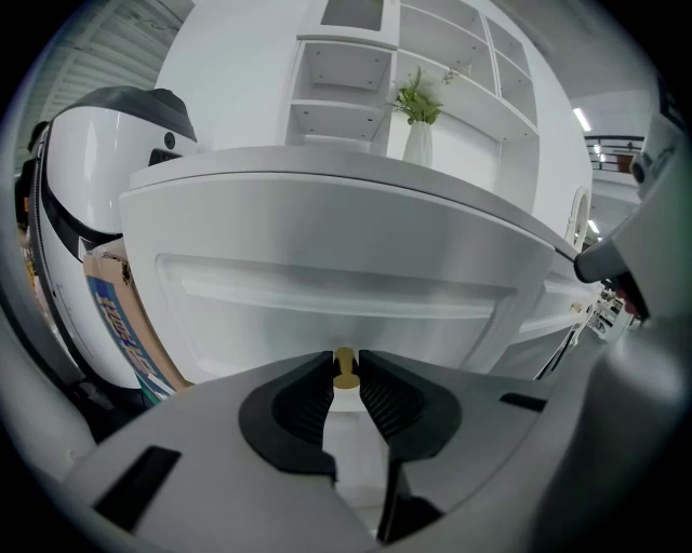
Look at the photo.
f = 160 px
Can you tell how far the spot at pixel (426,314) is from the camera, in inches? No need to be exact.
Looks like 4 inches.

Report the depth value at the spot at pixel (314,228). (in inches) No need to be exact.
3 inches, roughly.

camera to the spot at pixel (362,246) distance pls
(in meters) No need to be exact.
Its depth is about 0.08 meters.

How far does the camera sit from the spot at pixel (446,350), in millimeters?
The spot at pixel (446,350) sits about 123 millimeters away.

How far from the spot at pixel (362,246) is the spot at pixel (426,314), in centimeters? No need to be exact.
Estimated: 7 centimeters.

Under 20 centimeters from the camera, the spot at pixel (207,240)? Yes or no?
yes

